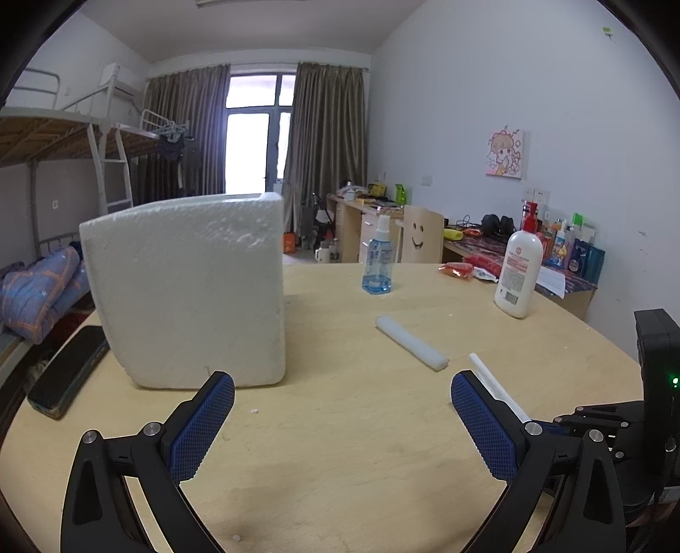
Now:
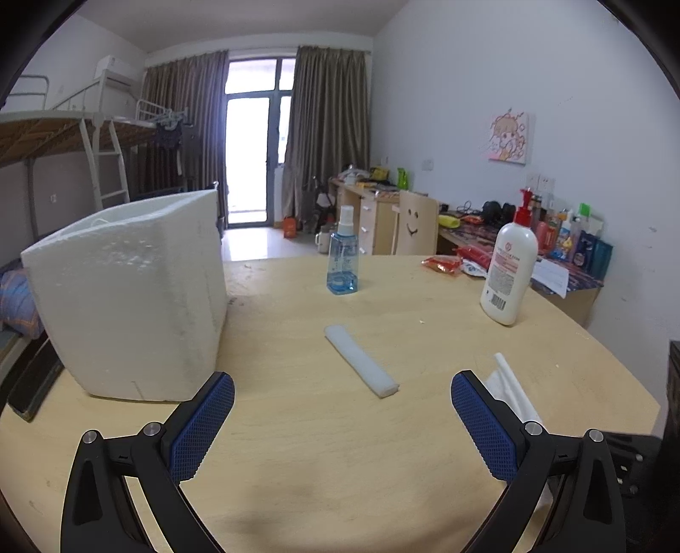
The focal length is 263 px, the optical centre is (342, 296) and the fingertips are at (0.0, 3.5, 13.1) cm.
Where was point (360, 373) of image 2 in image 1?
[414, 352]
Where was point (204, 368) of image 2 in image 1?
[284, 351]
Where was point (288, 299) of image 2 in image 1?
[331, 297]
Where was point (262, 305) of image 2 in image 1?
[308, 303]
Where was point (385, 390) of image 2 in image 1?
[439, 364]
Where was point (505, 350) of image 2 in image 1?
[521, 337]
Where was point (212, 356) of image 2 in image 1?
[284, 343]
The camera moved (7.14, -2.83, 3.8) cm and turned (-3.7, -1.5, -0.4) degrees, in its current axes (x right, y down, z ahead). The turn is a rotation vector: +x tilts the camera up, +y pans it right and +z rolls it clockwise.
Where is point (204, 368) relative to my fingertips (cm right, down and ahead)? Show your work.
In image 1: (284, 351)
Lens distortion: too large to triangulate
Depth by eye ≈ 19.8 cm
Right of the camera ≈ -11.9 cm
Down from the camera ≈ 6.3 cm
Offset = (right, down, depth) - fingertips = (-11.9, 6.3, 19.8) - (0.0, 3.5, 13.1) = (-11.9, 2.8, 6.7) cm
Would the fingertips close on that exact spot? no
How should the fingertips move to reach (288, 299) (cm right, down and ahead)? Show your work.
In image 1: (331, 297)
Lens distortion: small
Without the rotation = (331, 297) rotated by (3.7, 1.5, 0.4) degrees = (338, 280)
Disparity in x = 338 - 288 = 50 px
Pixels from centre = 338 - 342 = -4 px
Depth = (focal length · move right - pixels from centre · move ahead) / disparity = (263 · 7.14 - (-4) · 3.8) / 50 = (1877.82 - (-15.2)) / 50 = 1893.02 / 50 = 37.9 cm
Right of the camera = (x - centre x) · depth / focal length = (288 - 342) · 37.9 / 263 = -7.8 cm
Down from the camera = (y - centre y) · depth / focal length = (299 - 296) · 37.9 / 263 = 0.4 cm
Offset = (right, down, depth) - fingertips = (-7.8, 0.4, 37.9) - (0.0, 3.5, 13.1) = (-7.8, -3.1, 24.8) cm
Would the fingertips close on that exact spot? no
